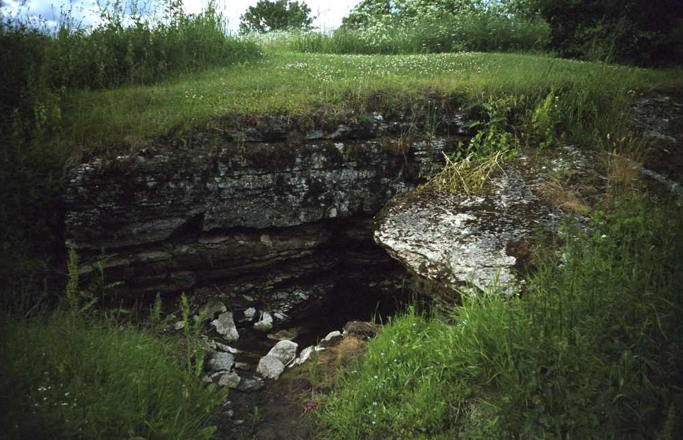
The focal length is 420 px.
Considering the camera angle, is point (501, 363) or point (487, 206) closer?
point (501, 363)

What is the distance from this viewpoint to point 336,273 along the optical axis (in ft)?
18.9

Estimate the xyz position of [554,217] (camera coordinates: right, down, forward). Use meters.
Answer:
(2.24, -0.02, 4.37)

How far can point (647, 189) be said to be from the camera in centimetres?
435

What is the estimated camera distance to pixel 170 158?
4662 mm

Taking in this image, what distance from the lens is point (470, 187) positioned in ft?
16.5

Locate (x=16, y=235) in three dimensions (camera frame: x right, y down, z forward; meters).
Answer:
(-3.28, 0.15, 4.20)

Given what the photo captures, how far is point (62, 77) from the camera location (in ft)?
19.1

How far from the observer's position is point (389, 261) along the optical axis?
571 centimetres

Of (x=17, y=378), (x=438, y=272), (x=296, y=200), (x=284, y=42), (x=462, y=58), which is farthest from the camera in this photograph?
(x=284, y=42)

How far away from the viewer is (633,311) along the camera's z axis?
2.50 meters

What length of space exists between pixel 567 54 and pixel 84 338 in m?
10.2

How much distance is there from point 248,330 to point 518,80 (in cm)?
521

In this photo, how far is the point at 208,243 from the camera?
16.2ft

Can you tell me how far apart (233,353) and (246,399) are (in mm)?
848

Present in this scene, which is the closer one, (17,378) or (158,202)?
(17,378)

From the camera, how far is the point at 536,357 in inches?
103

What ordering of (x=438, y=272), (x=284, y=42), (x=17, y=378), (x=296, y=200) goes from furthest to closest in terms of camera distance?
(x=284, y=42) > (x=296, y=200) > (x=438, y=272) > (x=17, y=378)

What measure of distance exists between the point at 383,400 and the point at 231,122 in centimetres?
365

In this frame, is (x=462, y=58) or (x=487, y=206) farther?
(x=462, y=58)

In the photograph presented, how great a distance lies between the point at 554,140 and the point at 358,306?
134 inches

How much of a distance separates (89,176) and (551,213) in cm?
490

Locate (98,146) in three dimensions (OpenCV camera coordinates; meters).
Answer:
(-2.70, -0.82, 4.62)
